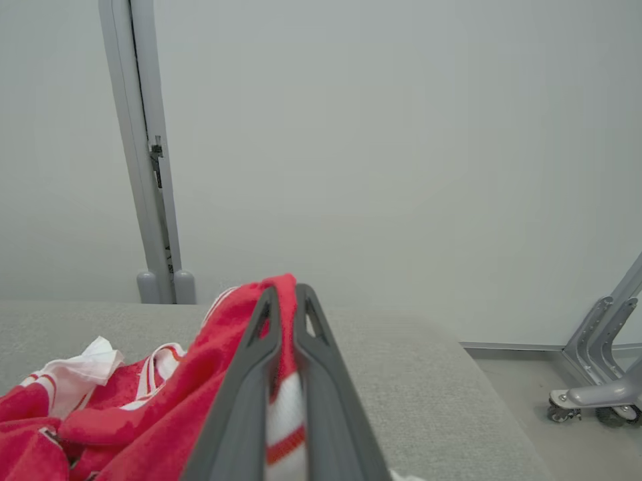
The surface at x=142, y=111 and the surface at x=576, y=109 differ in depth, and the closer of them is the surface at x=142, y=111.
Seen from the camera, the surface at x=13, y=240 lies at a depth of 0.543 m.
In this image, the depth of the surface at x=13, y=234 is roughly 0.537 m.
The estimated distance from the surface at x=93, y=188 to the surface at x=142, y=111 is 0.159 m.
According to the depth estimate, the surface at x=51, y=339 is 0.291 m from the camera.
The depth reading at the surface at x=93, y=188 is 0.529 m.
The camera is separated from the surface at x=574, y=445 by 0.711 m.
